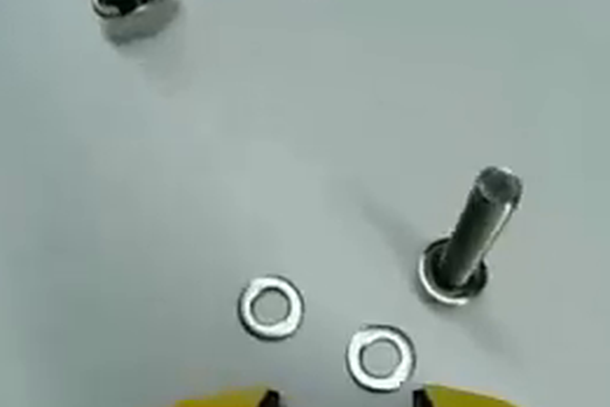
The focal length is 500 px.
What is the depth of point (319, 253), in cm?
14.8
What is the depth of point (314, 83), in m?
0.18
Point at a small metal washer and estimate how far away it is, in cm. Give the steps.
Position in the image: (258, 286)
Edge pixels: (239, 308), (302, 308)
Span in the image = 302 - 239 = 63 px
Actual span ~ 1.9 cm
Depth = focal length * actual span / span in the image = 500 * 1.9 / 63 = 15.1 cm
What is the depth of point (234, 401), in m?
0.10
